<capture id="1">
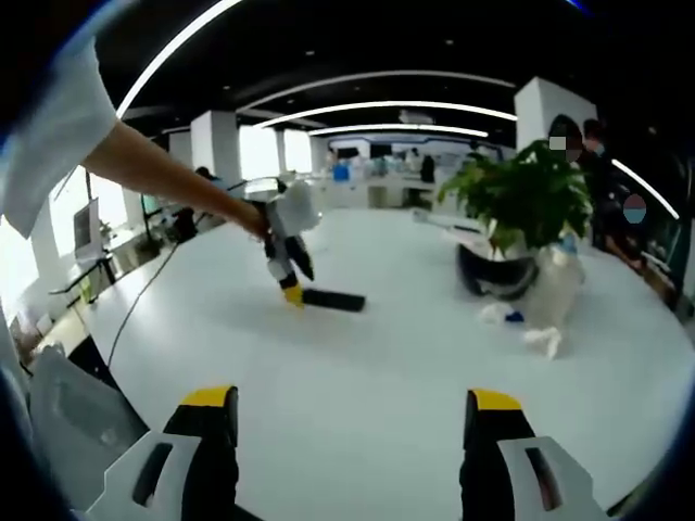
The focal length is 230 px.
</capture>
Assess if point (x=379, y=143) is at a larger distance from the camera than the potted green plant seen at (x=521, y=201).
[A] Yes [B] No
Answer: A
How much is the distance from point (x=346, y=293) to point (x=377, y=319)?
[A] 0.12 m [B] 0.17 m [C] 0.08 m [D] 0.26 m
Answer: C
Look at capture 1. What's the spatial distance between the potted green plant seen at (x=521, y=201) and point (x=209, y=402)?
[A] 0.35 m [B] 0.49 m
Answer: B
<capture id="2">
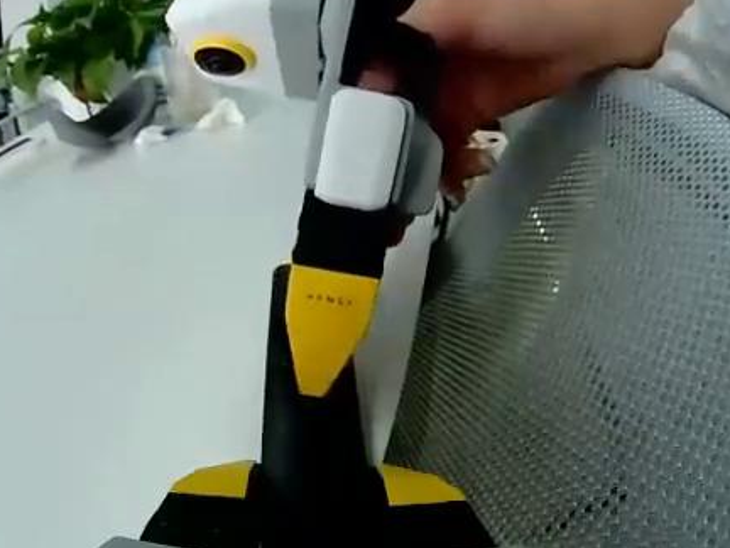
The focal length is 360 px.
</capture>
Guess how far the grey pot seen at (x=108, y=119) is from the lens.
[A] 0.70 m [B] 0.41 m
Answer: B
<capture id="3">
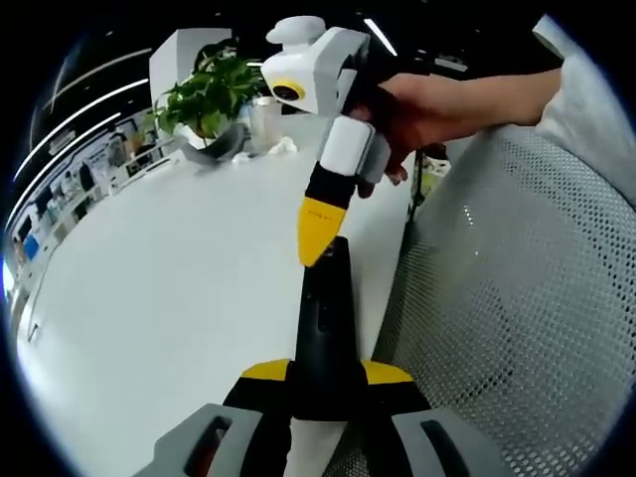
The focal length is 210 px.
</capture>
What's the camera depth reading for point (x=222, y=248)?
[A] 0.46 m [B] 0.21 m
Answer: B
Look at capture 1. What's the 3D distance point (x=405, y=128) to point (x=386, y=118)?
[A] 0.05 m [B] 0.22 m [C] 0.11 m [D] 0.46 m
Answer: D
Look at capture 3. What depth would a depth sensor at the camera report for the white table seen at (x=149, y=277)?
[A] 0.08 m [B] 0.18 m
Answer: B
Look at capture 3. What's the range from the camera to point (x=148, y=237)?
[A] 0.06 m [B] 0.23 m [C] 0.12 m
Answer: B
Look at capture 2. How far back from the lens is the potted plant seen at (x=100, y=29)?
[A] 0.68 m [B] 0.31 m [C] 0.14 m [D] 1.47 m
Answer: B
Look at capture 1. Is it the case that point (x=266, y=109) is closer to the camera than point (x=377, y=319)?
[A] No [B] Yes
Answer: A
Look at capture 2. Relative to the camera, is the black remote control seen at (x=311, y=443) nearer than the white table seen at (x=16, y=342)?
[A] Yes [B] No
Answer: A
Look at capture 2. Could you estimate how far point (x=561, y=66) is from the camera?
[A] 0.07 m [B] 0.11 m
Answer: B
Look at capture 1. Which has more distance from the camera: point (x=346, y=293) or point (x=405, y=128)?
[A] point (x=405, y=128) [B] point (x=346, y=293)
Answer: A
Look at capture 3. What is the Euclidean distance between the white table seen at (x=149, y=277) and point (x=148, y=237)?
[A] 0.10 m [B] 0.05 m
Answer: A
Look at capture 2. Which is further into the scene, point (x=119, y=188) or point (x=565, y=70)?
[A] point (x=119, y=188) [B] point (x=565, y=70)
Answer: A
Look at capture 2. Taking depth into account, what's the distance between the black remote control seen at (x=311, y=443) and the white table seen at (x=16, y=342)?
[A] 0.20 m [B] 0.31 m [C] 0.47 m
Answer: A
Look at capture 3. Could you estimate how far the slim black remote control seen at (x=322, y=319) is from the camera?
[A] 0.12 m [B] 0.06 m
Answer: A
